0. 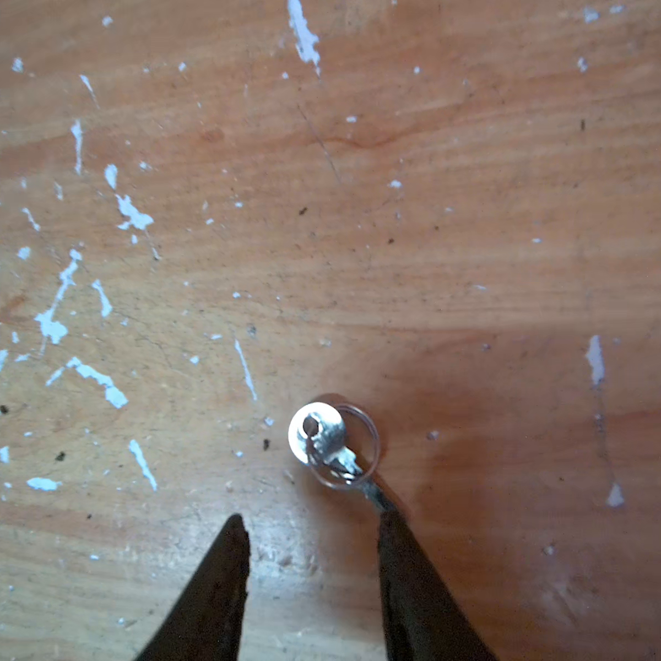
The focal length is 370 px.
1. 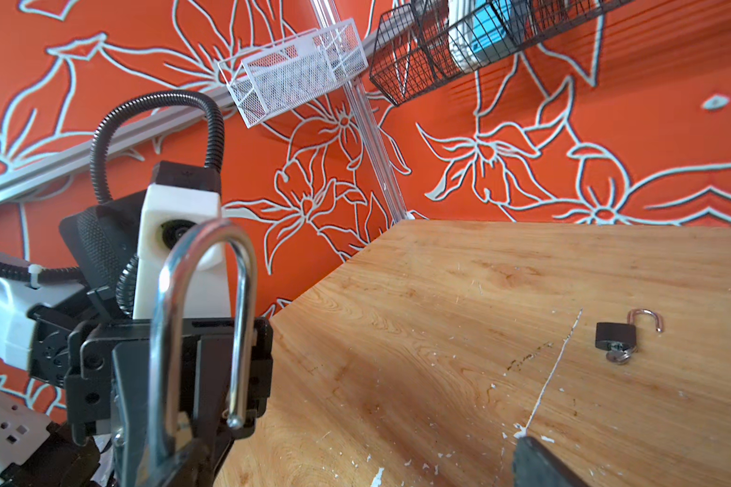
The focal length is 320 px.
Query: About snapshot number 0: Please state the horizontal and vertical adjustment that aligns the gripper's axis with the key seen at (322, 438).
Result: Right by 4 mm; up by 3 mm.
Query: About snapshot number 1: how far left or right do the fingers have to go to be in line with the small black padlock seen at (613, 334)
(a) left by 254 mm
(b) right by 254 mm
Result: b
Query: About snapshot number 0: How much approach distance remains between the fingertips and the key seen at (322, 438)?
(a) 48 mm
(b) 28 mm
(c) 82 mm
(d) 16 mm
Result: b
